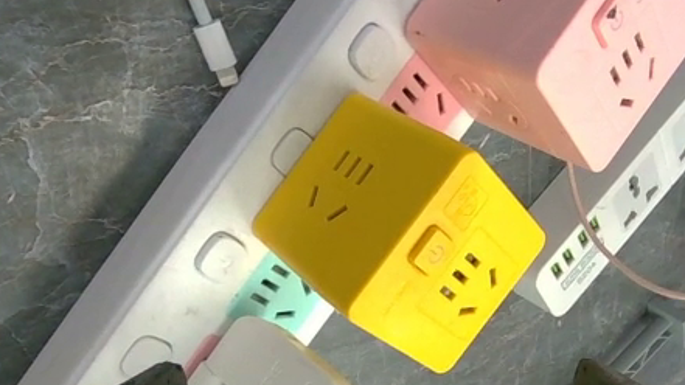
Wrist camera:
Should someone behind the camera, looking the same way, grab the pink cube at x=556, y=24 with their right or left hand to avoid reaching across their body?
Right.
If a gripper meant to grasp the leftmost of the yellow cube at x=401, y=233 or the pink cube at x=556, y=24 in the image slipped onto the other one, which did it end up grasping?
The pink cube.
